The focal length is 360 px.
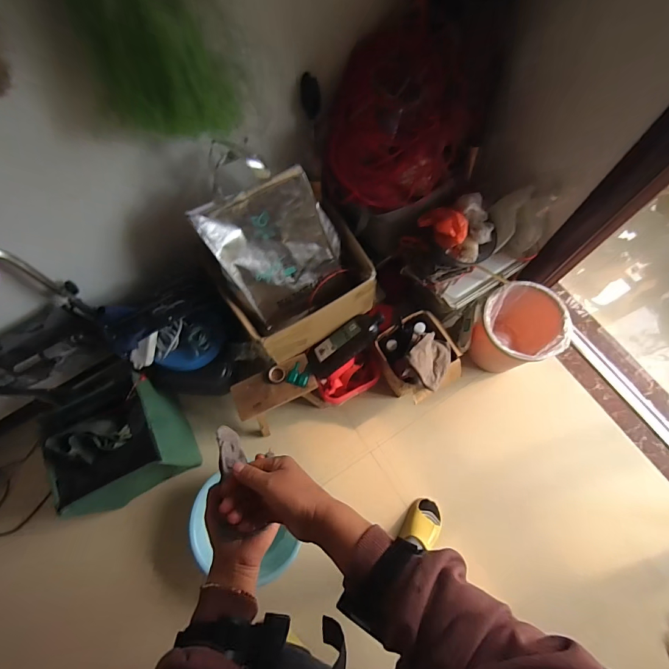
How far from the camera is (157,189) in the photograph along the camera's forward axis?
89.5cm

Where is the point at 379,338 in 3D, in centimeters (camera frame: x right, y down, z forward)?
(14.0, 1.2, 112.8)

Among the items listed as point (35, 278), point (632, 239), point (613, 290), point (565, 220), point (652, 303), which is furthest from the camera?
point (613, 290)

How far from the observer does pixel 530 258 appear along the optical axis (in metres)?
1.12

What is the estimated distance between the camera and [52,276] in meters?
0.90

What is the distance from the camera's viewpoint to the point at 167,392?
130.6cm

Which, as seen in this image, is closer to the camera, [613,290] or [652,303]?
[652,303]

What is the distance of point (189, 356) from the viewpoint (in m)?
1.08

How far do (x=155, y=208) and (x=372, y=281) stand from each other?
23.66 inches

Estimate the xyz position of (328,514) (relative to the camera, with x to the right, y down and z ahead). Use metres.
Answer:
(-0.006, 0.186, 0.373)

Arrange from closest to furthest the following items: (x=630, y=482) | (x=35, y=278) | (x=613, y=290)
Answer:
(x=35, y=278), (x=630, y=482), (x=613, y=290)

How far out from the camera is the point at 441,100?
0.83 m

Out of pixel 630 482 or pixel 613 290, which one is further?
pixel 613 290

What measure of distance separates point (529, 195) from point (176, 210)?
96.2 cm

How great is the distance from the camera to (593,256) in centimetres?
229.3

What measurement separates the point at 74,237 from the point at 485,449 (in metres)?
1.38

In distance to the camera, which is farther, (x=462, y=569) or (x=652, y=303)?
(x=652, y=303)

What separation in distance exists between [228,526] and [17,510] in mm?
1378

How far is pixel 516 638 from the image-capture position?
27.0 centimetres

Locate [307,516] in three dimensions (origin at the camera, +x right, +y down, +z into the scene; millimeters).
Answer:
(-28, 191, 377)

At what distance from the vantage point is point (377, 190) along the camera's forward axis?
3.061ft

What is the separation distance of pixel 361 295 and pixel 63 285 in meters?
0.77

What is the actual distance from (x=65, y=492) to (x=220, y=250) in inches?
32.35
